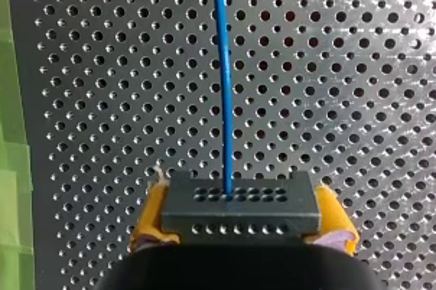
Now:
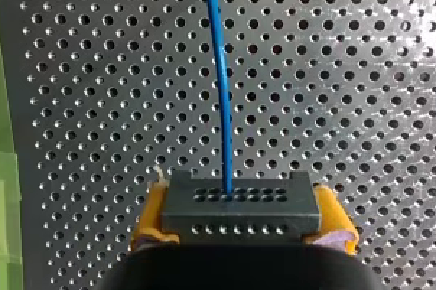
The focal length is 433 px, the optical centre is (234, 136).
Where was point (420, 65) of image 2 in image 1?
[434, 58]
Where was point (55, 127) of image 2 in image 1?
[67, 119]
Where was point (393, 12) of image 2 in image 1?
[406, 4]
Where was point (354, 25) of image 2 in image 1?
[367, 17]
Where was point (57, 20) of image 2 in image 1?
[68, 12]
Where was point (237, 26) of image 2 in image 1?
[249, 18]
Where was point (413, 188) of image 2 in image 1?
[425, 182]
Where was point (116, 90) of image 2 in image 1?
[127, 81]
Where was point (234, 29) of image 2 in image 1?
[246, 21]
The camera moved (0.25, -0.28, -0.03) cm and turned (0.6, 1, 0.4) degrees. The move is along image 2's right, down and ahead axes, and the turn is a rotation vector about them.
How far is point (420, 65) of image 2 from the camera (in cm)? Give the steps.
Match in image 1: (434, 58)
Lens distortion: small
Without the rotation = (434, 58) rotated by (-0.6, -1, -0.4) degrees = (424, 62)
Shift in x = 424 - 420 = 4 px, too small to triangulate
Estimated depth ≈ 35.3 cm
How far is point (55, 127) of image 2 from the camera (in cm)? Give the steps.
Match in image 1: (67, 119)
Lens distortion: small
Without the rotation = (67, 119) rotated by (-0.6, -1, -0.4) degrees = (58, 125)
Shift in x = 58 - 55 = 3 px, too small to triangulate
Estimated depth ≈ 38.8 cm
